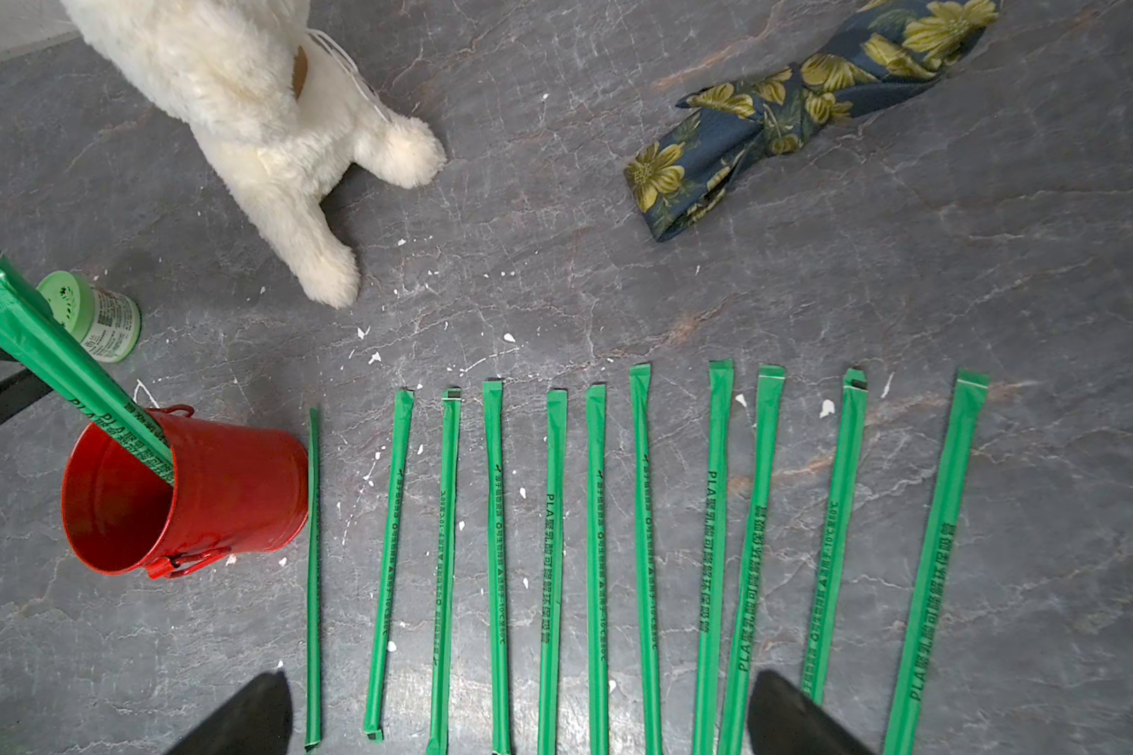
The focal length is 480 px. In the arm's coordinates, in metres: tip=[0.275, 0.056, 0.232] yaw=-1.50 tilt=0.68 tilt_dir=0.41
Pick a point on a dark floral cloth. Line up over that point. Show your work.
Dark floral cloth: at (893, 48)
Spot straight below the gripper: (618, 569)
Offset right in the image: about 0.157 m
Offset up in the image: about 0.268 m
Image right, in the arm's axes = (cos(yaw), sin(yaw)) = (cos(-1.50), sin(-1.50)) = (0.071, -0.997)
Image up, in the arm's axes = (-sin(yaw), cos(yaw)) = (0.997, 0.071)
Move = offset right * image right + offset up * image up = 0.157 * (0.071, -0.997) + 0.268 * (0.997, 0.071) = (0.278, -0.138) m
Goal = tip + move = (0.275, 0.056) + (0.278, -0.138) = (0.553, -0.082) m
Distance to move = sqrt(0.278^2 + (-0.138)^2) = 0.310 m
Lined up to begin with (within 0.02 m)? 0.310 >= 0.02, so no
